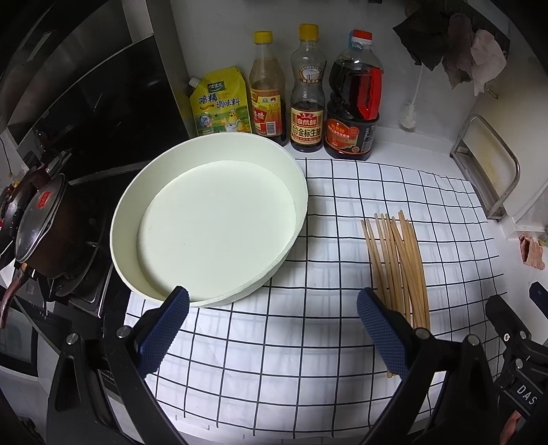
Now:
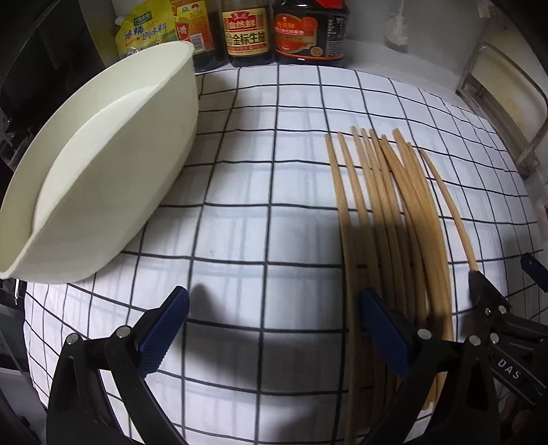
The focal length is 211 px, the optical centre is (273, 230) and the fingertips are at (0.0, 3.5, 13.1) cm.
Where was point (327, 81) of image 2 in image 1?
[362, 176]
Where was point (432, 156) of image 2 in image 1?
[421, 225]
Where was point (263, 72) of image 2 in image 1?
[323, 166]
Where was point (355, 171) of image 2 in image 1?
[375, 242]
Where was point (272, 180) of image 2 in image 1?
[338, 249]
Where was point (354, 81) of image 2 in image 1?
[378, 174]
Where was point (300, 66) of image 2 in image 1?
[345, 161]
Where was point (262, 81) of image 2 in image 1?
[323, 174]
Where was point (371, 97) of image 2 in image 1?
[387, 187]
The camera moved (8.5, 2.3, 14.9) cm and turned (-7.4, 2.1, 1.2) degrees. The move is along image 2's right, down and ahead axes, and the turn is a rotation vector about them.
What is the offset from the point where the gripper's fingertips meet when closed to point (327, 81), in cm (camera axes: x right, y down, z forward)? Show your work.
In image 1: (362, 176)
Lens distortion: too large to triangulate
Depth ≈ 18.8 cm
Right of the camera ≈ 6.1 cm
Down from the camera ≈ -16.7 cm
Offset = (right, down, depth) − fingertips = (6.1, -16.7, 18.8) − (0.0, 3.5, 13.1) = (6.1, -20.2, 5.7) cm
Between the fingers? no
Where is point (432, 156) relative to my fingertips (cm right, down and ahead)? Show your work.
In image 1: (421, 225)
Lens distortion: too large to triangulate
Depth ≈ 15.6 cm
Right of the camera ≈ 15.9 cm
Down from the camera ≈ -7.4 cm
Offset = (right, down, depth) − fingertips = (15.9, -7.4, 15.6) − (0.0, 3.5, 13.1) = (15.9, -10.9, 2.5) cm
Between the fingers? no
